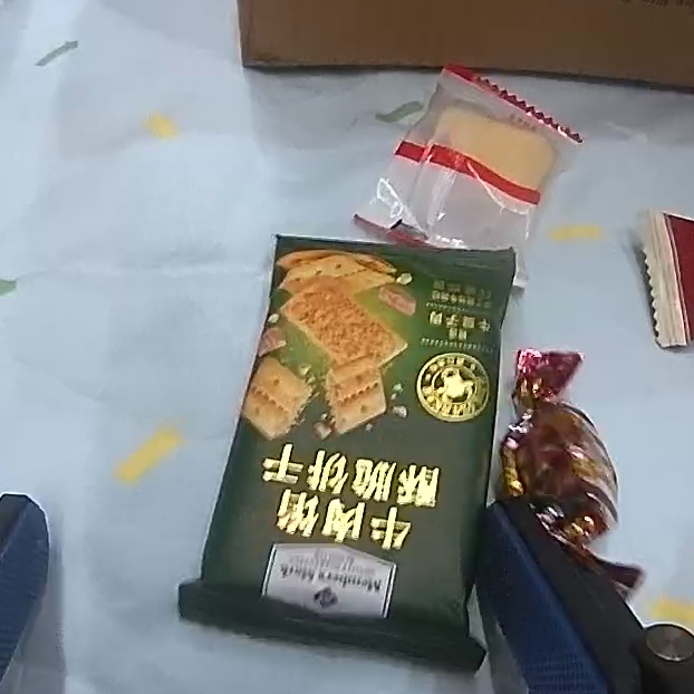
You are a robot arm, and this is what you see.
### Is the green cracker packet wider than 3.2 cm across? True or false?
true

### Horizontal direction for moving the green cracker packet to the foil-wrapped candy? (left/right)
right

